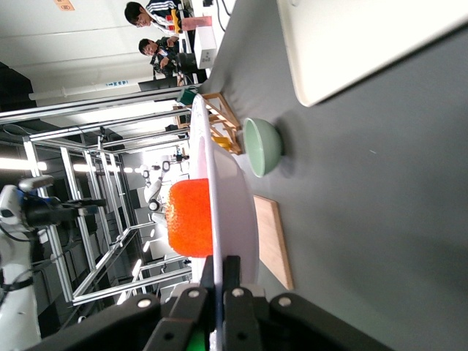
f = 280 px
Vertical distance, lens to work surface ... 221 millimetres.
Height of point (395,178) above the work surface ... 0 millimetres.
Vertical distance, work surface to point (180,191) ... 225 millimetres.
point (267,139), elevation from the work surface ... 38 millimetres.
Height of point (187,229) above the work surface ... 226 millimetres.
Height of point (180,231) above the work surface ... 231 millimetres.
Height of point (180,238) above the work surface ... 232 millimetres.
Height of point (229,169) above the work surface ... 193 millimetres.
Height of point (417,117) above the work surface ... 0 millimetres.
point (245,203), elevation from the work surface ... 188 millimetres.
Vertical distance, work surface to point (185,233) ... 227 millimetres.
